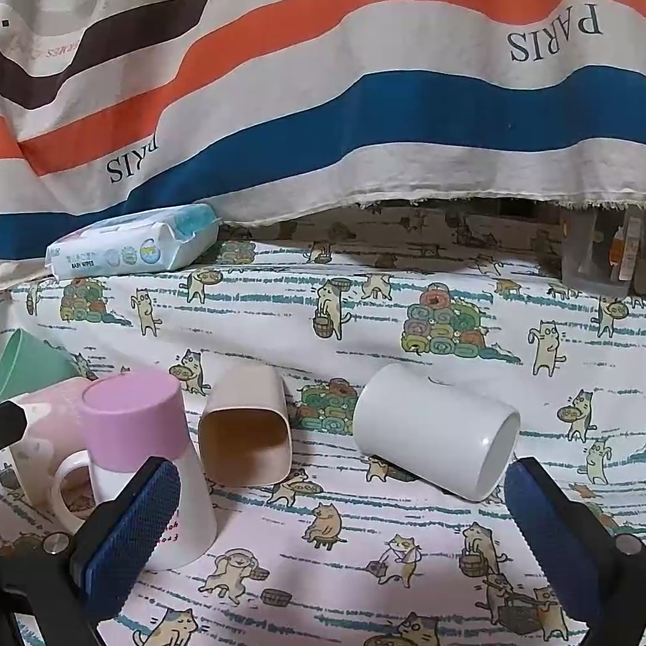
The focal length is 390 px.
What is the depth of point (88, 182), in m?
0.420
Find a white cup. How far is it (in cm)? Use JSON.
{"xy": [455, 438], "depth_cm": 25.5}
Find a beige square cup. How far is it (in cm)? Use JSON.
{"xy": [245, 446], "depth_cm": 32.2}
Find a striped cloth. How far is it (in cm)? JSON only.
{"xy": [270, 69], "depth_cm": 31.8}
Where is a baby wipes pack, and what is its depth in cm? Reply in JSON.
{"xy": [171, 236], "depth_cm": 35.3}
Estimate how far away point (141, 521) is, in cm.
8.0
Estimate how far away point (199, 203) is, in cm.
43.2
